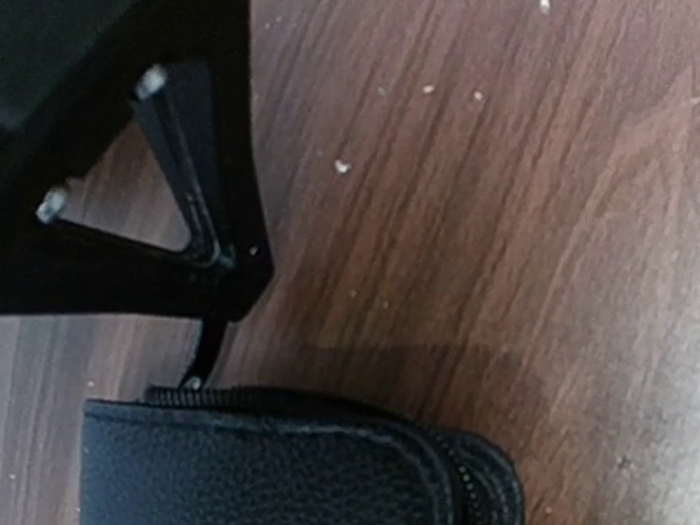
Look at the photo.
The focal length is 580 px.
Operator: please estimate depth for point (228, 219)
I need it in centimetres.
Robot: Around 11.2 cm.
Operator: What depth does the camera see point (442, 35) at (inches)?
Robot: Somewhere near 5.4 in.
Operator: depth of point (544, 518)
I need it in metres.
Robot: I'd estimate 0.104 m.
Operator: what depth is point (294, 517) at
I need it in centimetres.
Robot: Its depth is about 9.8 cm.
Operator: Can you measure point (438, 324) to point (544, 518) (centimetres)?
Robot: Best guess: 4.6 cm.
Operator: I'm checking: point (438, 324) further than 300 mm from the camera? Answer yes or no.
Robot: No.
